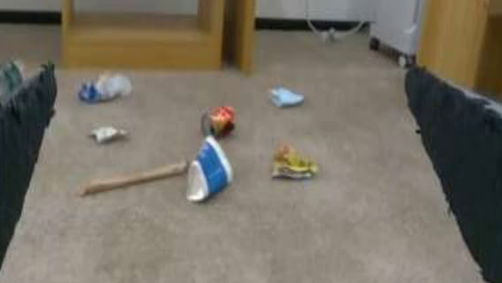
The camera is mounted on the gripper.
Operator: Give your best guess for how wide the blue-white cup at (211, 173) is. (in cm) A rough figure will do.
Robot: 10
